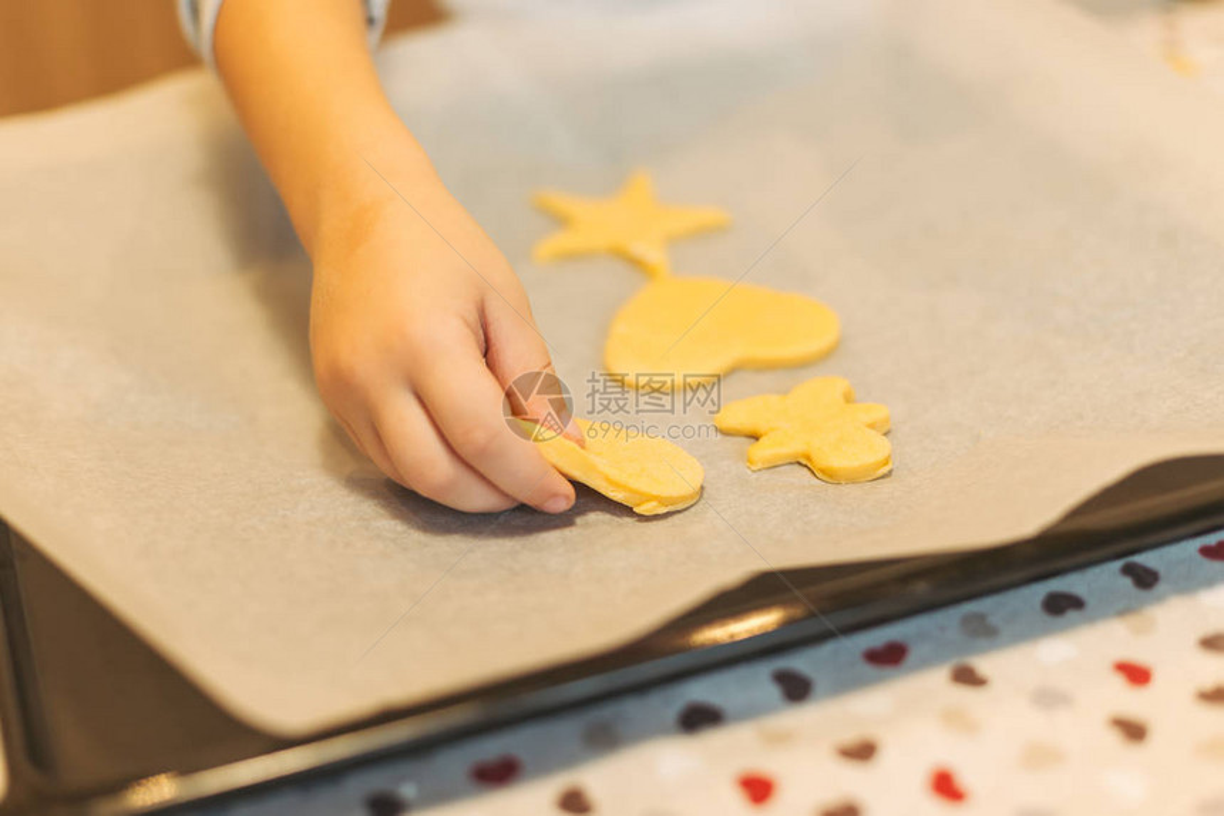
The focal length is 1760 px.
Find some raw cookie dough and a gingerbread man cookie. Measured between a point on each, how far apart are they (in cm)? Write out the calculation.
Raw cookie dough: at (715, 331), depth ≈ 50.0 cm
Gingerbread man cookie: at (814, 430), depth ≈ 44.6 cm
Offset in the image plane ≈ 3.5 cm
Depth offset = 50.0 - 44.6 = 5.4 cm
Distance = sqrt(offset in the image plane^2 + depth offset^2) = sqrt(3.5^2 + 5.4^2) = 6.4 cm
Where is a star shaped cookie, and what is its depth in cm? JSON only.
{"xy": [622, 224], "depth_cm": 57.0}
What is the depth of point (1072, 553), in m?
0.38
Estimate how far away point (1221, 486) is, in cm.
39.3
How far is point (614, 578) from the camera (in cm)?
39.5
